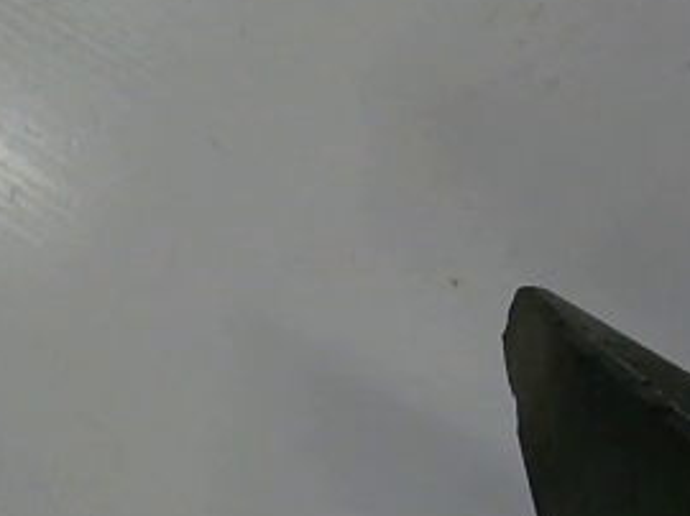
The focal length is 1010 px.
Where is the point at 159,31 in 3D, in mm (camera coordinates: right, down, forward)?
(-59, -73, 315)

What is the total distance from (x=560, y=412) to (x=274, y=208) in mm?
209

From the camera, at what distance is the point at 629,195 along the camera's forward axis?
1.069 ft

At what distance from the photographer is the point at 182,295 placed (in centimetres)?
33.3

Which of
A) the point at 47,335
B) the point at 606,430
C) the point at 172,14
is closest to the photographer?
the point at 606,430

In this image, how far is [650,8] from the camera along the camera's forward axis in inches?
12.35

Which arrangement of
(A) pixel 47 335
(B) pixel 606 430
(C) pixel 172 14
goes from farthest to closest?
1. (A) pixel 47 335
2. (C) pixel 172 14
3. (B) pixel 606 430

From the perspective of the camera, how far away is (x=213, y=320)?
335 mm

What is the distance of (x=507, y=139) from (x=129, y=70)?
123 millimetres

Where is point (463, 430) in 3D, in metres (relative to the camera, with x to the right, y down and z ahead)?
(0.039, 0.057, 0.343)

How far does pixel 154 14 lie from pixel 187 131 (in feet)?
0.128

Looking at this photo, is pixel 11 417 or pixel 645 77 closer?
pixel 645 77

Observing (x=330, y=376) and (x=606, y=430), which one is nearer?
(x=606, y=430)

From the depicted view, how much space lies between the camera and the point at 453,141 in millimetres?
322

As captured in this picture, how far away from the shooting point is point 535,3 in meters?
0.313

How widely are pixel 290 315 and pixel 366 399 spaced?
0.125ft

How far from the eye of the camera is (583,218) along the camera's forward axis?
1.075 ft

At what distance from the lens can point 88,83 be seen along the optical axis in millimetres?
318

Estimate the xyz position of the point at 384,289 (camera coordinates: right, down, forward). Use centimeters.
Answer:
(1.2, 1.0, 33.3)

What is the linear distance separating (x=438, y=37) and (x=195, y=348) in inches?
5.09

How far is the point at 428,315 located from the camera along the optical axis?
1.097 feet

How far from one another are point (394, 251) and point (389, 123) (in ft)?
0.136

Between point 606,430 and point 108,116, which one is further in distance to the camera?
point 108,116
